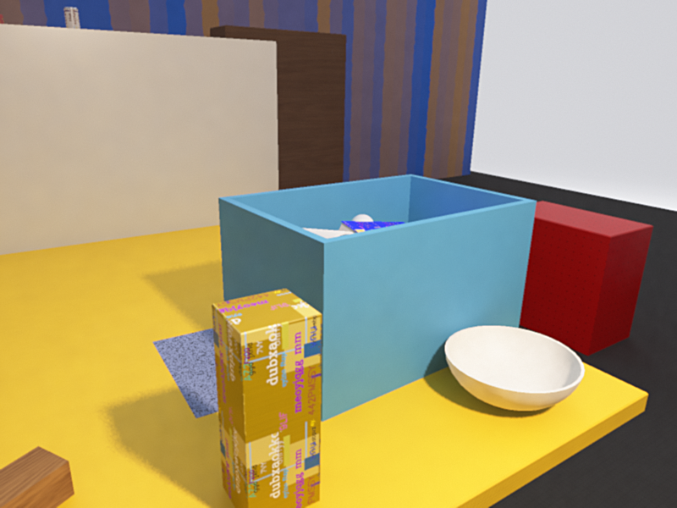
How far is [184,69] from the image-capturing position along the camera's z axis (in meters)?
1.26

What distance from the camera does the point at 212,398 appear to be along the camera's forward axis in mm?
654

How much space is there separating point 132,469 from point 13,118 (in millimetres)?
896

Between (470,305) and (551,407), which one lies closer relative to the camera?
(551,407)

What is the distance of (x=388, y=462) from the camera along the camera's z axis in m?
0.55

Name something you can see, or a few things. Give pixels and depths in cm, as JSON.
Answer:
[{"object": "box", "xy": [269, 399], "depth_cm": 43.1}, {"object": "bowl", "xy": [513, 367], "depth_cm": 72.3}]

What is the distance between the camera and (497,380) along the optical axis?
699mm

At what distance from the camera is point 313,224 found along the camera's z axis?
838 mm

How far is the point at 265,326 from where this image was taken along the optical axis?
0.41 metres

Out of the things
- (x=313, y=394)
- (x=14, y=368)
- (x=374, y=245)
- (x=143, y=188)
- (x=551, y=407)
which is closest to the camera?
(x=313, y=394)

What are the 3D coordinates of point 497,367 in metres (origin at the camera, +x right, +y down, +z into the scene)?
(0.221, 0.157, 0.725)

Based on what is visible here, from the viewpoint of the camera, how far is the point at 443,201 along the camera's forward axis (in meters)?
0.89

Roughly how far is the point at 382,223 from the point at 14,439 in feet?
1.84

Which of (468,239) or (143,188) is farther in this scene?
(143,188)

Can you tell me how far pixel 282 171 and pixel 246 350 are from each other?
1989 mm

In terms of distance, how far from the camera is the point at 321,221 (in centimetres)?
84.7

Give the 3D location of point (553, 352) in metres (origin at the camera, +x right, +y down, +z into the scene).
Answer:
(0.290, 0.133, 0.703)

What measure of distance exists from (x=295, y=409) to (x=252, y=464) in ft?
0.19
